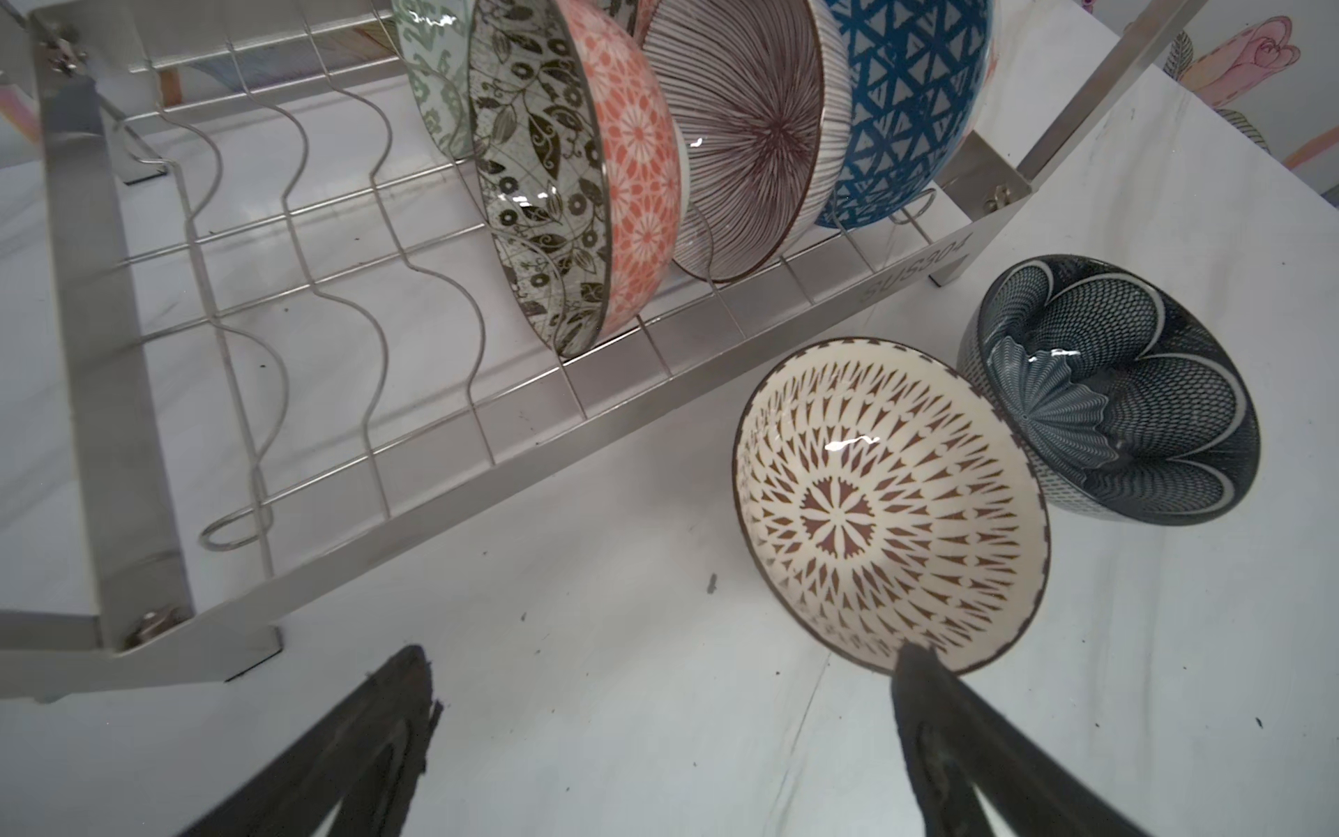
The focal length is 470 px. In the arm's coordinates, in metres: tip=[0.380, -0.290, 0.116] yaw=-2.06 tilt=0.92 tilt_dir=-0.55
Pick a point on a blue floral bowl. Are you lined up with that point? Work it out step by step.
Blue floral bowl: at (1113, 381)
Where the gripper would land, going straight down: (637, 664)
Error right in the image ≈ 0.228 m
Error up in the image ≈ 0.112 m
Image right, in the arm's axes = (cos(yaw), sin(yaw)) = (cos(-2.06), sin(-2.06)) = (-0.470, -0.883)
Image up, in the arm's axes = (-sin(yaw), cos(yaw)) = (0.883, -0.470)
Move = error right × image right + error up × image up = 0.228 × (-0.470, -0.883) + 0.112 × (0.883, -0.470) = (-0.008, -0.254) m
Target = tip + move = (0.380, -0.290) + (-0.008, -0.254) = (0.372, -0.544) m
Distance to move = √((-0.008)² + (-0.254)²) = 0.254 m
Lined up (within 0.02 m)? 0.254 ≥ 0.02, so no
